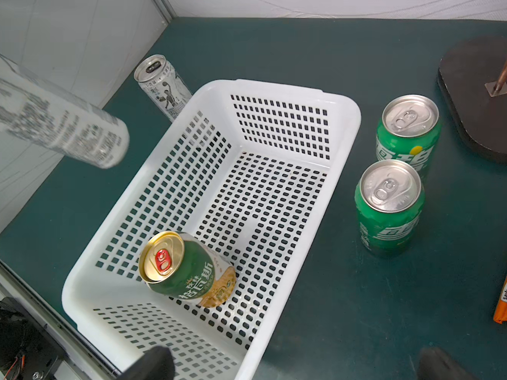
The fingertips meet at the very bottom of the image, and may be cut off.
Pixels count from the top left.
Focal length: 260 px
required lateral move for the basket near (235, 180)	left
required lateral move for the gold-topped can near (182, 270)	left
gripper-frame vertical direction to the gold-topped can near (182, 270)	down
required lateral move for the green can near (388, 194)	right
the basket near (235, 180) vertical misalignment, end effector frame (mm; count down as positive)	57
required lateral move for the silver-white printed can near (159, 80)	left
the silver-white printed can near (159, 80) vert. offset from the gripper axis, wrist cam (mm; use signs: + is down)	-88
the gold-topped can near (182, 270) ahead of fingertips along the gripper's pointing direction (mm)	152
